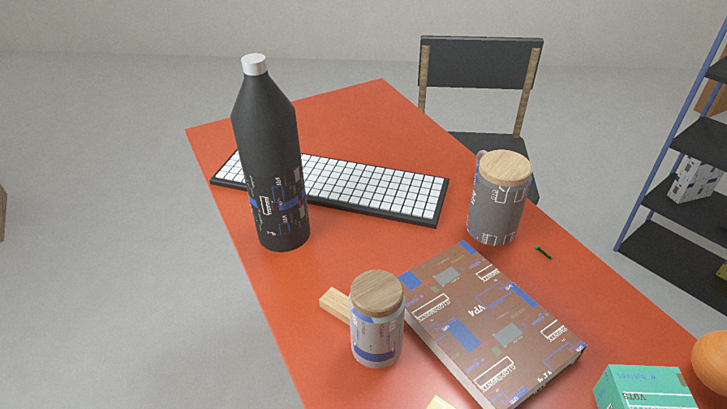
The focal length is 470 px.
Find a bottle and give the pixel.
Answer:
(270, 158)

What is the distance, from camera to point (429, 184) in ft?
2.84

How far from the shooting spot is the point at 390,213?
0.81 meters

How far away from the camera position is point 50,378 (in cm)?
162.8

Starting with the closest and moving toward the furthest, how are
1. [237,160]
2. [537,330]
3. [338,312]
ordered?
1. [537,330]
2. [338,312]
3. [237,160]

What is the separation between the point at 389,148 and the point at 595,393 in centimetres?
58.0

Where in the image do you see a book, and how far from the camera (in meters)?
(485, 328), 0.620 meters

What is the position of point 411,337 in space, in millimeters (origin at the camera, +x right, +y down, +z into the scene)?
(66, 182, 646)

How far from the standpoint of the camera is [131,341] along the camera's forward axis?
5.687ft

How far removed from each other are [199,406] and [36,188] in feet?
5.25

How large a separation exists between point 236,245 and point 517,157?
18.49 inches

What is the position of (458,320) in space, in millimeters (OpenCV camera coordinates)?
(126, 154, 630)

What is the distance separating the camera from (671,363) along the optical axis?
612mm

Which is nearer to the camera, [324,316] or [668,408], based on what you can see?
[668,408]

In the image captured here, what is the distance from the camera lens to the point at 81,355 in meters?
1.69

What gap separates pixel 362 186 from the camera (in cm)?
86.5

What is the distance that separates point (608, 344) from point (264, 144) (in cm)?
53.1

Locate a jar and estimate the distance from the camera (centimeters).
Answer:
[498, 196], 69.8 centimeters

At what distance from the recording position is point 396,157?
958mm

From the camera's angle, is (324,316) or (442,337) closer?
(442,337)
